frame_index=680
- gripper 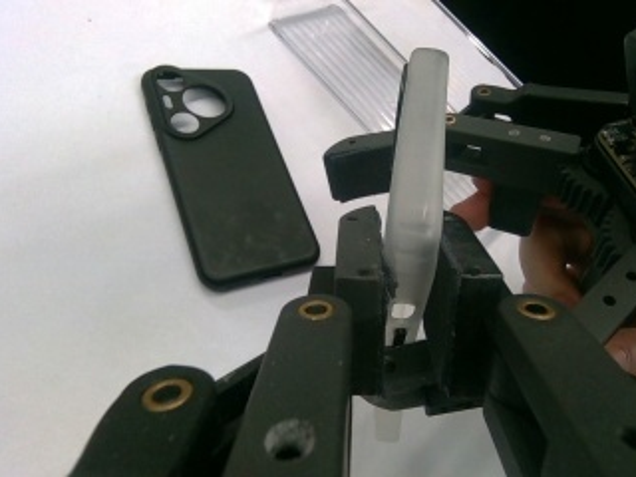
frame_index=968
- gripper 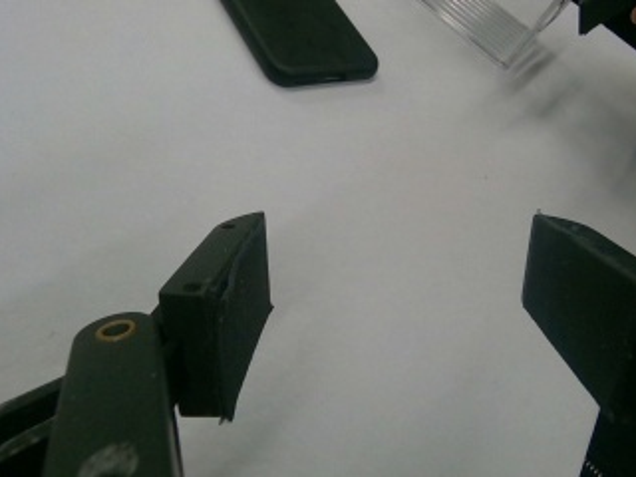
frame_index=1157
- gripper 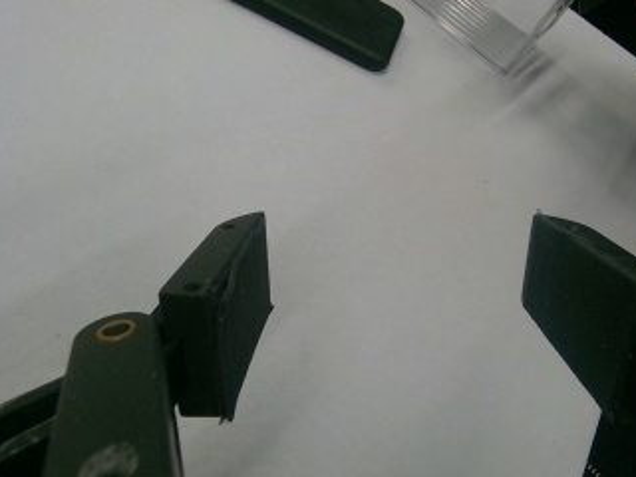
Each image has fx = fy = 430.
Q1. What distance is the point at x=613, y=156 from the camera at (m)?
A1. 0.331

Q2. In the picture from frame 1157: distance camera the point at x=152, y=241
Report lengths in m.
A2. 0.179

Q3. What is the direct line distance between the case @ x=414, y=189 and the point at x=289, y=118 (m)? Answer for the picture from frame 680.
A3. 0.271

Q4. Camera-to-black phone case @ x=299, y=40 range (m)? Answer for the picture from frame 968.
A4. 0.256

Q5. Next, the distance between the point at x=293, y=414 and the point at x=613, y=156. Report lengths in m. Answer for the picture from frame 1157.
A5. 0.330

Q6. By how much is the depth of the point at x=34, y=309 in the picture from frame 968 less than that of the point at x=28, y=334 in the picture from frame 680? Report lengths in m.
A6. 0.064

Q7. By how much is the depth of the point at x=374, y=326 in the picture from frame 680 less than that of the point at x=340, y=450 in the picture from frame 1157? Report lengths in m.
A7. 0.078

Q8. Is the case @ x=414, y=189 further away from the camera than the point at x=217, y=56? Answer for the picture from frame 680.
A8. No.

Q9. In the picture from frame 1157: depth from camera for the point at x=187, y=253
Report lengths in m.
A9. 0.180

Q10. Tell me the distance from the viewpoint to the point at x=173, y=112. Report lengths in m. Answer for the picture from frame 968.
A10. 0.212

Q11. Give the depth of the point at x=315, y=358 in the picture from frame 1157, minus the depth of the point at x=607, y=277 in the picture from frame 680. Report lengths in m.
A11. 0.068

